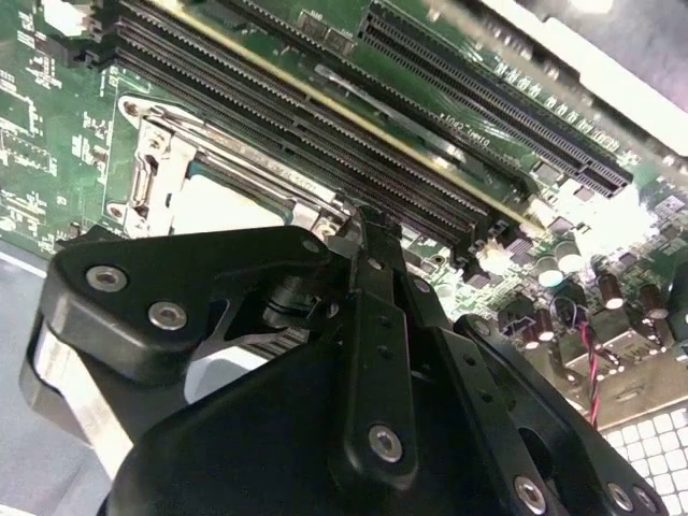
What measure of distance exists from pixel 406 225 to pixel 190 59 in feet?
0.30

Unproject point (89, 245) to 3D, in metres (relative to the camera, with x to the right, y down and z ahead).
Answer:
(-0.044, -0.002, 0.075)

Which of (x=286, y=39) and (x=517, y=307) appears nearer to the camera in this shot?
(x=286, y=39)

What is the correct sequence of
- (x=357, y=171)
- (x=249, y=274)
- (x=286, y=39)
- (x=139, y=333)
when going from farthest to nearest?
(x=357, y=171), (x=286, y=39), (x=249, y=274), (x=139, y=333)

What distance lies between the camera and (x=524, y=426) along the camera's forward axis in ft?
0.32

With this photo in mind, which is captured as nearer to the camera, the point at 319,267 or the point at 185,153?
the point at 319,267

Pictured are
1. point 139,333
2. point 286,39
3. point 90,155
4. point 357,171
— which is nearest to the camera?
point 139,333

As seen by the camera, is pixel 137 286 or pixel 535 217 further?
pixel 535 217

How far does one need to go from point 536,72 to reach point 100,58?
0.13 m

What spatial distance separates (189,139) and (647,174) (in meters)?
0.15

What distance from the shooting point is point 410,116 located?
5.18 inches

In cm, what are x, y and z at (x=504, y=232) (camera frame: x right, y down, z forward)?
(5.3, -0.8, 13.9)

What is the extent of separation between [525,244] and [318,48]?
87 mm

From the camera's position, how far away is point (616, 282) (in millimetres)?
156

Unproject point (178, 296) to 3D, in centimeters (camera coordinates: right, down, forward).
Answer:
(-2.9, 0.7, 7.5)

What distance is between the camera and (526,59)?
0.12m

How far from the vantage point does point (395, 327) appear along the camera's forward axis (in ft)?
0.30

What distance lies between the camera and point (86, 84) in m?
0.15

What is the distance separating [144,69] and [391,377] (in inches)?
4.91

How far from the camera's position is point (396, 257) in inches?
5.11

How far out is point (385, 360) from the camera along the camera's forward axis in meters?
0.08

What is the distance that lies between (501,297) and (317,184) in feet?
0.29

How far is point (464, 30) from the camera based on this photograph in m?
0.11
